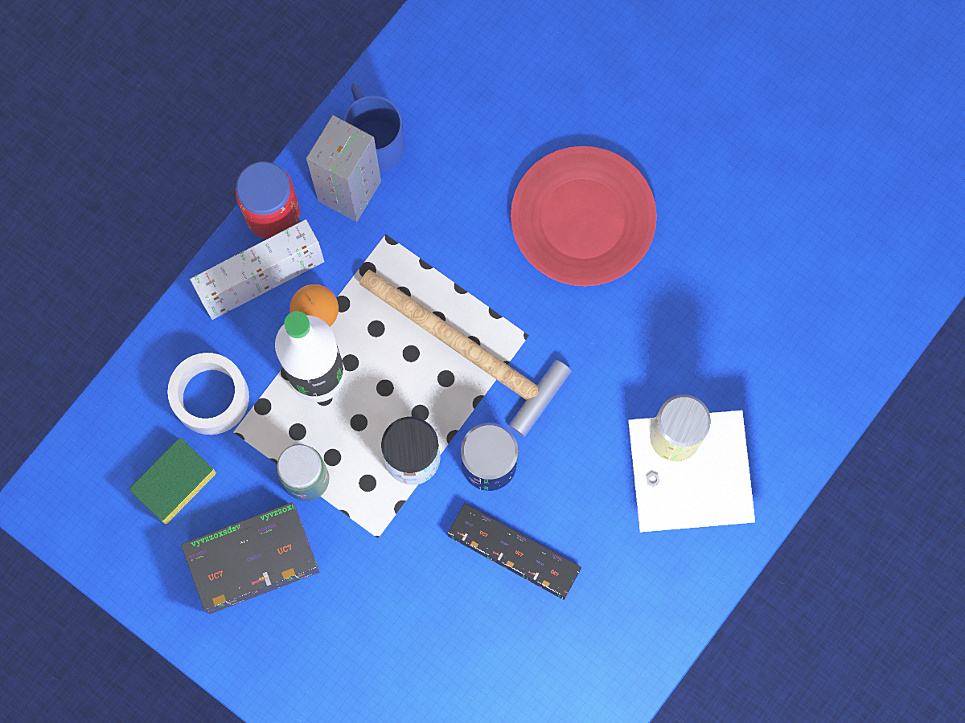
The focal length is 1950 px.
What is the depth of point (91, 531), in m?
2.600
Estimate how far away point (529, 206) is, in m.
2.684
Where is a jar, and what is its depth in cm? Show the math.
Position in the image: (302, 472)
Edge pixels: (282, 482), (323, 462)
Size in pixels = √((323 - 282)² + (482 - 462)²) = 46 px
Real size ≈ 5.8 cm
Distance from the camera = focal length · real size / size in pixels = 1950 · 5.8 / 46 = 245.9 cm
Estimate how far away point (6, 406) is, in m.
3.579
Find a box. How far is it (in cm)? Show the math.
Position in the image: (514, 551)
Edge pixels: (455, 519), (573, 583)
Size in pixels = √((573 - 455)² + (583 - 519)²) = 134 px
Real size ≈ 17.6 cm
Distance from the camera = focal length · real size / size in pixels = 1950 · 17.6 / 134 = 256.1 cm
